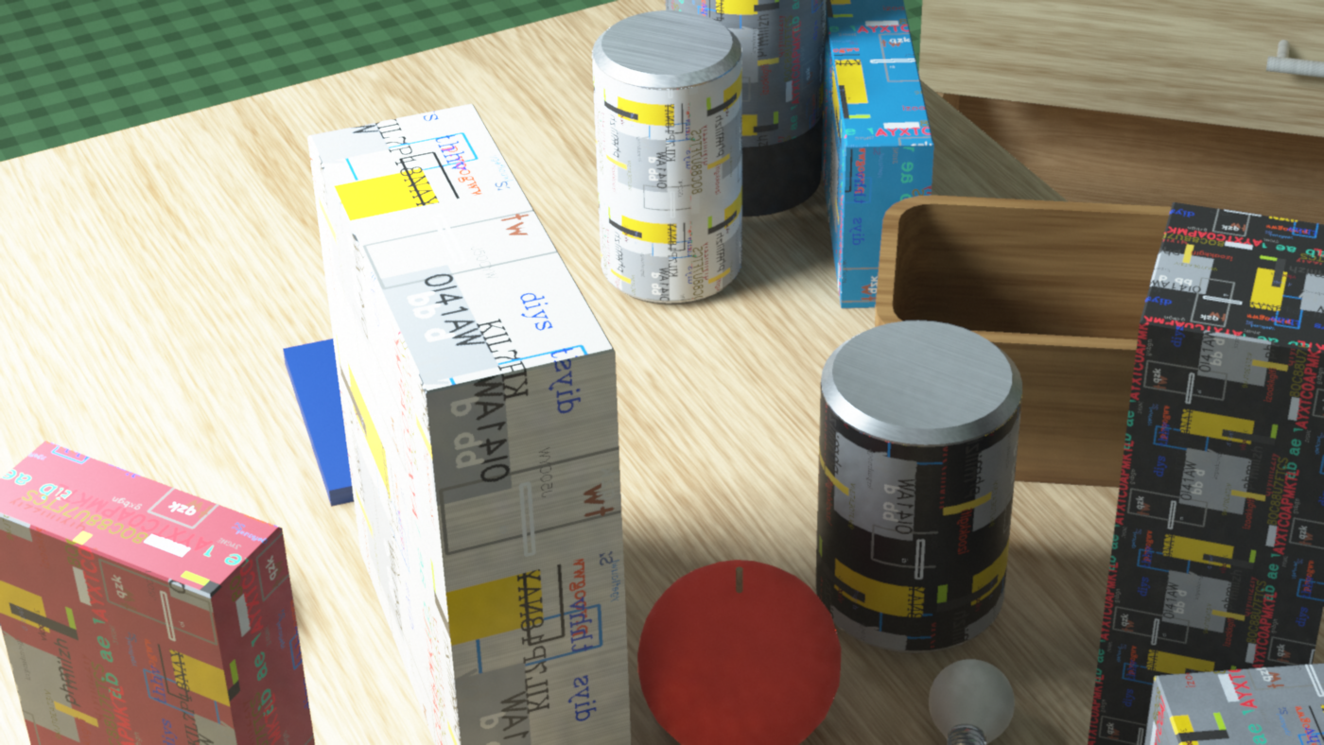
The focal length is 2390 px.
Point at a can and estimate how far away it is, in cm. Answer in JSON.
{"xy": [915, 484], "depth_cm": 86.3}
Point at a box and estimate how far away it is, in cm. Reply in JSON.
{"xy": [476, 435], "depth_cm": 74.6}
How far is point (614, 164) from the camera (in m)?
1.067
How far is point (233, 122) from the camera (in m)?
1.244
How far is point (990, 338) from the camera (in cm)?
95.9
